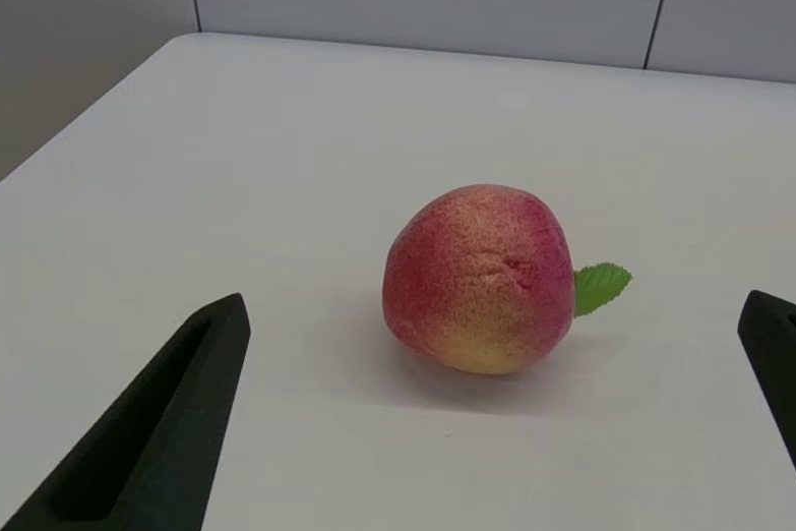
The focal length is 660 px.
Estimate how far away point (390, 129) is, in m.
0.472
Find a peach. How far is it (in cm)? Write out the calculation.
Position in the image: (478, 287)
Edge pixels: (383, 279), (573, 279)
Apparent size = 573 - 383 = 190 px
Real size ~ 7.3 cm
Depth = focal length * real size / apparent size = 660 * 7.3 / 190 = 25.4 cm
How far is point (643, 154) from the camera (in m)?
0.474
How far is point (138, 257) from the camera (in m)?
0.335
